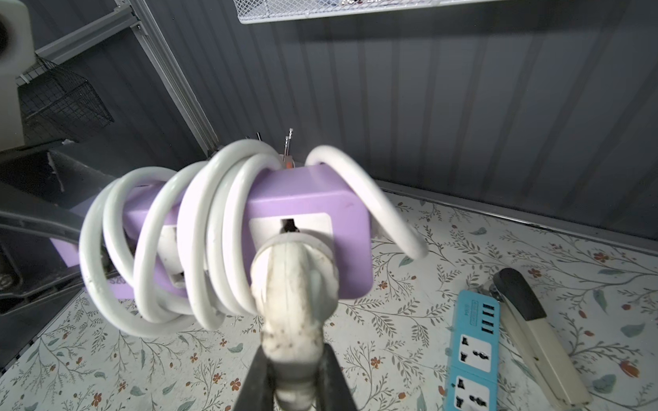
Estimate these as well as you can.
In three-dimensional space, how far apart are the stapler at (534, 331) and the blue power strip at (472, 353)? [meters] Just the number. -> 0.073
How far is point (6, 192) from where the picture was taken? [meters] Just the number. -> 0.103
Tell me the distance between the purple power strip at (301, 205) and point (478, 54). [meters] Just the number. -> 0.403
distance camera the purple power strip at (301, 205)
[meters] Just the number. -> 0.101
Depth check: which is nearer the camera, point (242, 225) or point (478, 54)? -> point (242, 225)
